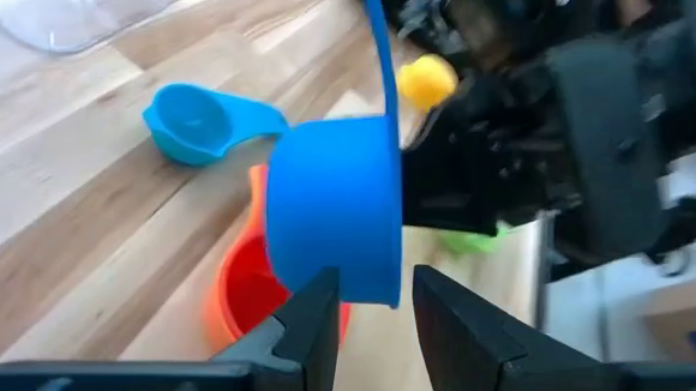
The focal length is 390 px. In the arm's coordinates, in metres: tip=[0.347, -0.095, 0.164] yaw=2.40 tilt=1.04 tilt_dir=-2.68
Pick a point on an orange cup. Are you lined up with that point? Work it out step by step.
Orange cup: pixel (245, 296)
Spot straight below the gripper: (211, 385)
Error right in the picture ~ 0.003 m
Error up in the picture ~ 0.047 m
Picture right, in the arm's axes = (cos(yaw), sin(yaw)) = (cos(2.40), sin(2.40)) = (-0.737, 0.675)
Picture up, in the arm's axes = (-sin(yaw), cos(yaw)) = (-0.675, -0.737)
Move = error right * picture right + error up * picture up = 0.003 * (-0.737, 0.675) + 0.047 * (-0.675, -0.737) = (-0.034, -0.033) m
Goal = tip + move = (0.347, -0.095) + (-0.034, -0.033) = (0.313, -0.128) m
Distance to move = sqrt((-0.034)**2 + (-0.033)**2) = 0.047 m
Lined up (within 0.02 m)? 0.047 >= 0.02, so no
